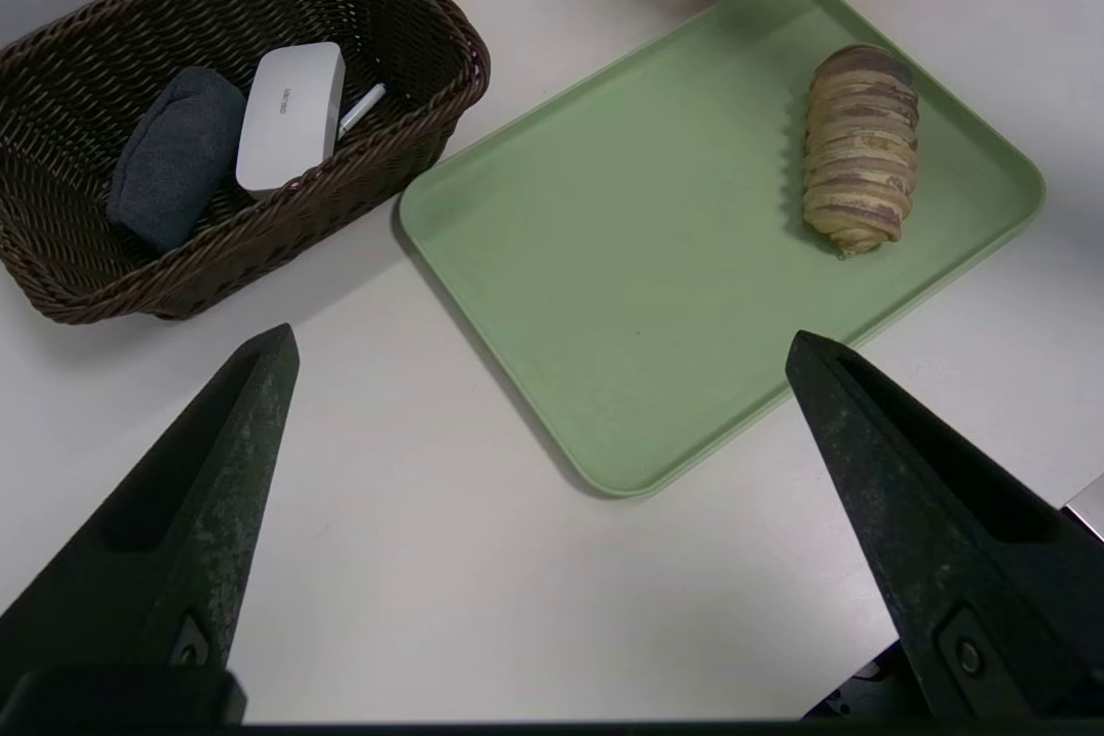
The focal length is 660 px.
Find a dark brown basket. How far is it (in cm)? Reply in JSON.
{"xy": [40, 110], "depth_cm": 42.8}
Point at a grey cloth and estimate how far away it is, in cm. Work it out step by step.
Location: (181, 149)
Edges: (136, 127), (218, 184)
Size in the image = sqrt((218 - 136)^2 + (184 - 127)^2) = 100 px
Real size: about 6.2 cm
Depth = focal length * real size / size in the image = 660 * 6.2 / 100 = 40.9 cm
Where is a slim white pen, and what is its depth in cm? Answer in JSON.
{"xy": [372, 98], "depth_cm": 48.4}
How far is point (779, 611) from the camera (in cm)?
37.2
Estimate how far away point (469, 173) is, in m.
0.480
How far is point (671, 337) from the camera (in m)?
0.429
